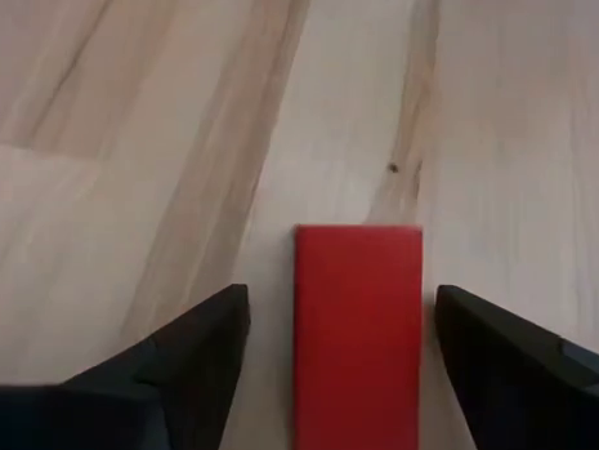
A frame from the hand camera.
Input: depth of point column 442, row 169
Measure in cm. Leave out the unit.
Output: 12.6
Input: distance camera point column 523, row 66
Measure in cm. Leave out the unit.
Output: 14.2
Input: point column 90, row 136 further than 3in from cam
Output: Yes.
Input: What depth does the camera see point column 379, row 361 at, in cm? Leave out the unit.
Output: 9.3
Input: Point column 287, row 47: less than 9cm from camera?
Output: No.
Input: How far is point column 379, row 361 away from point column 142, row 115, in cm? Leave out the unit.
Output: 10.2
